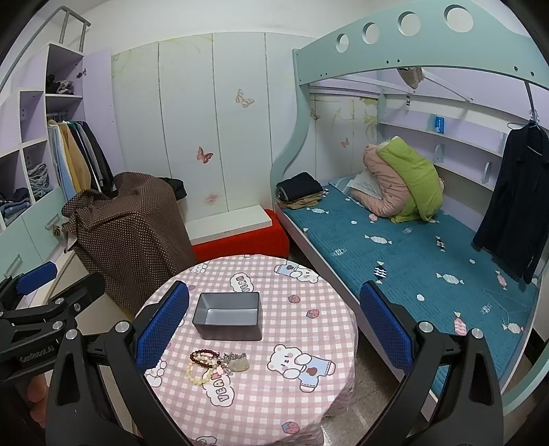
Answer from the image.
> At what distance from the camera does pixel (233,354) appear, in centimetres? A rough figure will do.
Roughly 38 cm
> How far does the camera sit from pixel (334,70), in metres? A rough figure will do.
Roughly 0.94 m
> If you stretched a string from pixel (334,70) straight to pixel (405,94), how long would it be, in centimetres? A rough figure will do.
Roughly 96 cm
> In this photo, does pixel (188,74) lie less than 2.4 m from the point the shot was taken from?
Yes
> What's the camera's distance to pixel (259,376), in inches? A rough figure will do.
Roughly 13 in
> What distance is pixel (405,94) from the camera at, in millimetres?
Roughly 1354 mm
